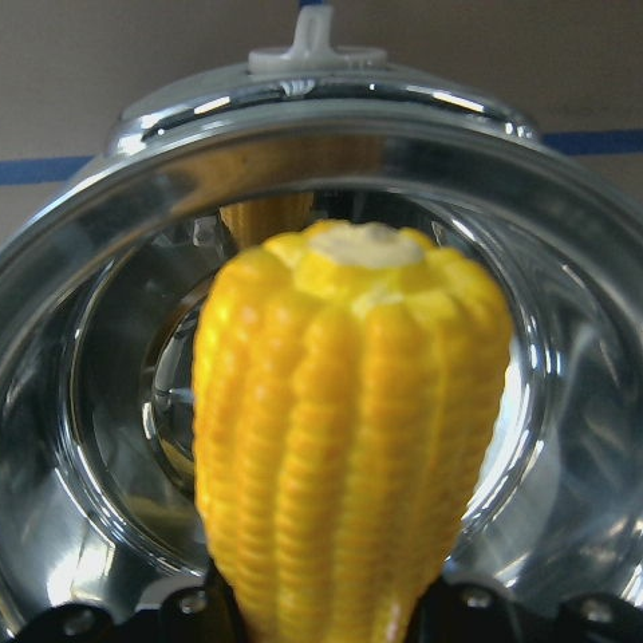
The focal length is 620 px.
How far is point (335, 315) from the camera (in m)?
0.098
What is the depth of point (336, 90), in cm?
14.1
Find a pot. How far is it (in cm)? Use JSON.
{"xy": [78, 342], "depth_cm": 23.1}
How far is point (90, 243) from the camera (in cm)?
14.7
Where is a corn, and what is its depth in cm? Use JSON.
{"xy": [352, 348], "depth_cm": 9.6}
